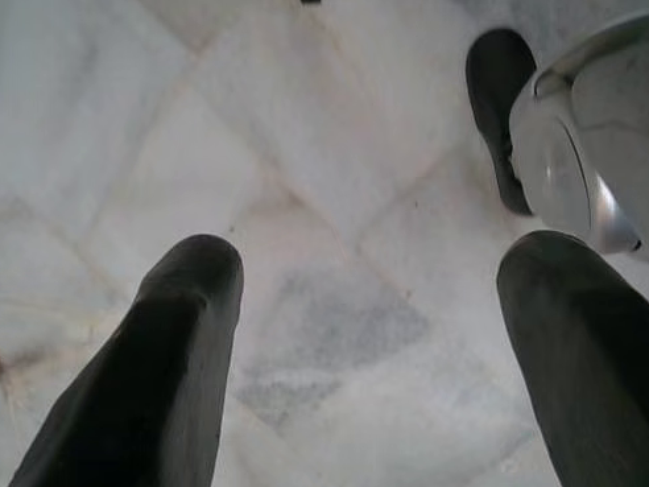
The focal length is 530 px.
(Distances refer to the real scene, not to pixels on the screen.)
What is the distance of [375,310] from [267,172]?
19.2 cm

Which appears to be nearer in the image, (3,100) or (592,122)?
(592,122)

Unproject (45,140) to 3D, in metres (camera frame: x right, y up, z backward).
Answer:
(-0.314, 0.115, -0.595)

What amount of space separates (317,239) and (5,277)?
0.384 metres

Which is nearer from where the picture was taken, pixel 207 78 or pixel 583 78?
pixel 583 78

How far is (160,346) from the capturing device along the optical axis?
6.5 cm

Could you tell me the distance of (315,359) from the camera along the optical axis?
0.600 meters

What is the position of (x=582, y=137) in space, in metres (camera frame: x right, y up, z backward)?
(0.106, 0.043, -0.213)

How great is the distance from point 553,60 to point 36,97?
547 millimetres

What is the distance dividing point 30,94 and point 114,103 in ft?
0.330

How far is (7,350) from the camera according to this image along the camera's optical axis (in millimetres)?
653

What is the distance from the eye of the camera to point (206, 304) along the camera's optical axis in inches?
3.00

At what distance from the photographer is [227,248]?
10.0 cm

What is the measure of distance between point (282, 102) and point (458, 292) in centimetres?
27.5

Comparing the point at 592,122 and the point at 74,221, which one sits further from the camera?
the point at 74,221

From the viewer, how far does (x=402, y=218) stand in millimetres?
561

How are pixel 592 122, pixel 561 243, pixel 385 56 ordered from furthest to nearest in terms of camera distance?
pixel 385 56 → pixel 592 122 → pixel 561 243

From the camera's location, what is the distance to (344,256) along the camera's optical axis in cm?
57.7

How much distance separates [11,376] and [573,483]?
0.735 meters

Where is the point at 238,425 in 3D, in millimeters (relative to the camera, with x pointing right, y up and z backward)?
(-102, -219, -630)

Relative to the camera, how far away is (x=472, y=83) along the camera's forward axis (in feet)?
1.684

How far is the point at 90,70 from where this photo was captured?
0.574m

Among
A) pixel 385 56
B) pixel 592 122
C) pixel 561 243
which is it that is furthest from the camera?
pixel 385 56
